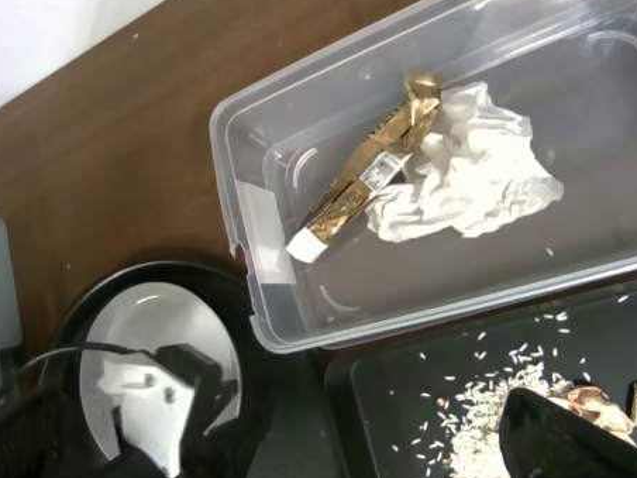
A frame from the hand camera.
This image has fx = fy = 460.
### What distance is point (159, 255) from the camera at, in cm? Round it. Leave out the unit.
46

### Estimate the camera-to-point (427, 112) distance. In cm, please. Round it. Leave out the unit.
35

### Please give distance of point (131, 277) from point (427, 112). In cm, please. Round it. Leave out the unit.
32

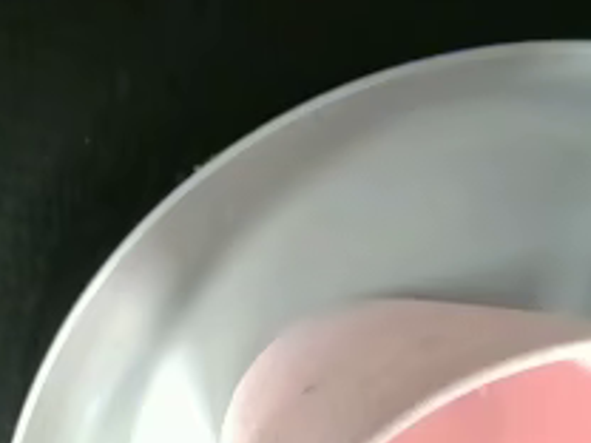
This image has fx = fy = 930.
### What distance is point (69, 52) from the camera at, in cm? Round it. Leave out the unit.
17

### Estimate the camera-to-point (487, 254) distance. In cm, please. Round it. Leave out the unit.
19

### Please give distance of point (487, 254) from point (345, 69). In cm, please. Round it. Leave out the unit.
4

